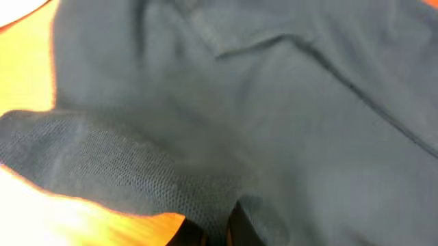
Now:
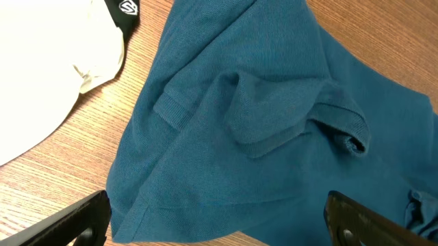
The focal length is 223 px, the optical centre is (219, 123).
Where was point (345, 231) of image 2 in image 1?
on the gripper
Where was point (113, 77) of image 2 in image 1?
out of view
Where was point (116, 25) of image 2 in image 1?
out of view
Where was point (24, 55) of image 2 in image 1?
out of view
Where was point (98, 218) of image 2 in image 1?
on the gripper
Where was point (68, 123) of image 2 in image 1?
out of view
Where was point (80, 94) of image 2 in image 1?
out of view
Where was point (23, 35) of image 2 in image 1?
out of view
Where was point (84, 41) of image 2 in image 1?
out of view
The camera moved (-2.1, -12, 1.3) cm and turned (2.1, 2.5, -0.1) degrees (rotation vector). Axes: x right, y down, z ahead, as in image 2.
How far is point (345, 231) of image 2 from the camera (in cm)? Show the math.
Match in image 1: it moves with the camera, so can't triangulate
Depth by eye ≈ 8.2 cm
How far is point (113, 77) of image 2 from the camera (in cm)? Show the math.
Match in image 1: out of view, so can't triangulate
Depth by eye ≈ 19.7 cm
